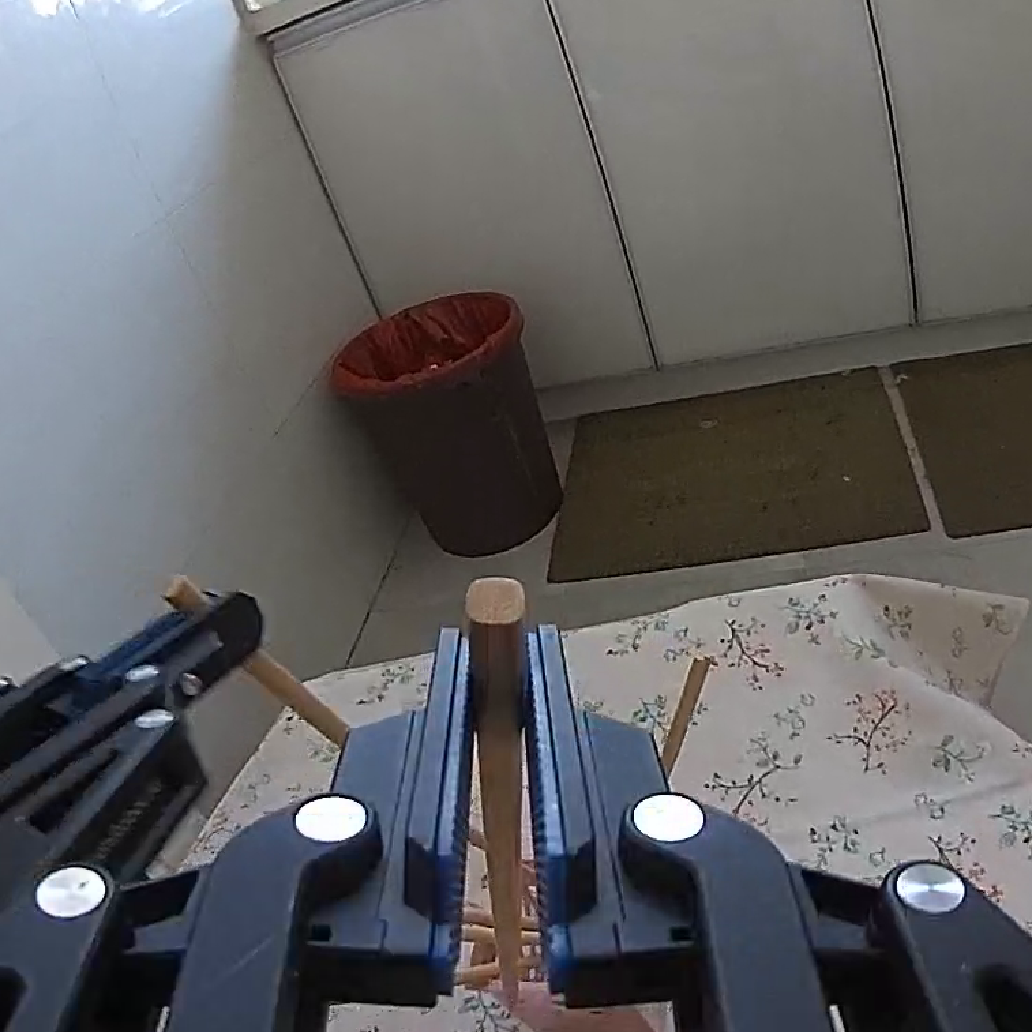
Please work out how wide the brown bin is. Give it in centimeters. roughly 22.3 cm
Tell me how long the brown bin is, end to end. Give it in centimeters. About 36.5 cm, I think.
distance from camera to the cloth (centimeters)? Somewhere near 47.8 cm.
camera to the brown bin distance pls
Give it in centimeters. 100.0 cm from the camera.
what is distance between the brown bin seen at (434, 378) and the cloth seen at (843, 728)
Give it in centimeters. Somewhere around 65.4 cm.
